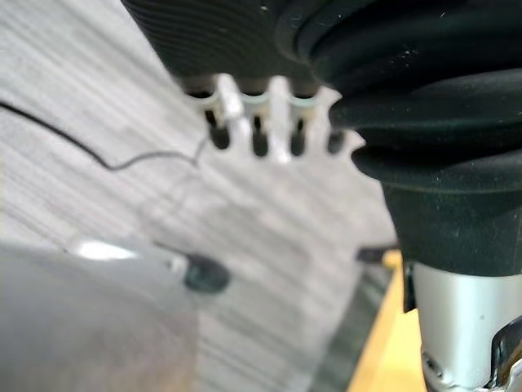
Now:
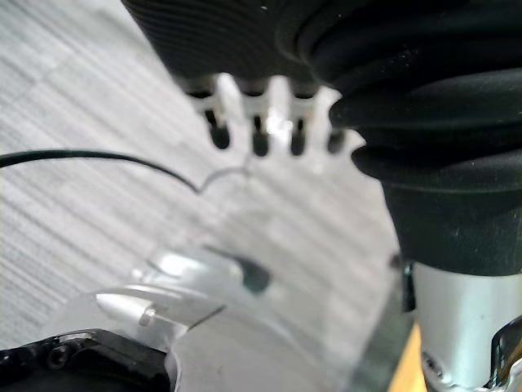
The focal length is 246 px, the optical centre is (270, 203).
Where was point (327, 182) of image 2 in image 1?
[293, 173]
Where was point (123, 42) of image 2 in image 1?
[63, 15]
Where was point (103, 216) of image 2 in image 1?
[35, 211]
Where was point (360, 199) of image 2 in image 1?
[326, 191]
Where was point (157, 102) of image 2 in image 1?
[100, 82]
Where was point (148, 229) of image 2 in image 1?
[88, 224]
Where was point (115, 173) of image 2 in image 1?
[48, 161]
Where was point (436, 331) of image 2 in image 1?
on the gripper
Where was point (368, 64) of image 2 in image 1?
on the gripper
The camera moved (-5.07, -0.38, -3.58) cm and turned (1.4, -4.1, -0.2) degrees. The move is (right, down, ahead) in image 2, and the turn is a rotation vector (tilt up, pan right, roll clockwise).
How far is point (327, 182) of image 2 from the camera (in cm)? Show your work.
In image 1: (293, 173)
Lens distortion: small
With the camera's turn undone = (293, 173) rotated by (-1.4, 4.1, 0.2) degrees = (311, 179)
Disparity in x = 311 - 327 = -16 px
Pixels from centre = 311 - 270 = 41 px
Depth = (focal length · move right - pixels from centre · move ahead) / disparity = (246 · (-5.07) - 41 · (-3.58)) / (-16) = (-1247.22 - (-146.78)) / (-16) = -1100.44 / (-16) = 68.8 cm
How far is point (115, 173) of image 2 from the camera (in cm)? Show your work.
In image 1: (48, 161)
Lens distortion: small
With the camera's turn undone = (48, 161) rotated by (-1.4, 4.1, 0.2) degrees = (79, 169)
Disparity in x = 79 - 115 = -36 px
Pixels from centre = 79 - 270 = -191 px
Depth = (focal length · move right - pixels from centre · move ahead) / disparity = (246 · (-5.07) - (-191) · (-3.58)) / (-36) = (-1247.22 - 683.78) / (-36) = -1931 / (-36) = 53.6 cm
